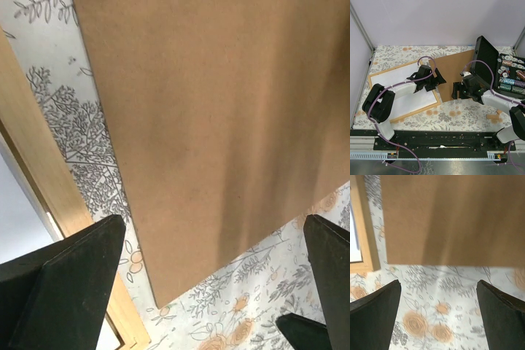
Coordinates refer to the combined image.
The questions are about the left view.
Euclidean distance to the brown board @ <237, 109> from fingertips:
10.4cm.
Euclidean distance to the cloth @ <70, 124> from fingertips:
8.7cm.
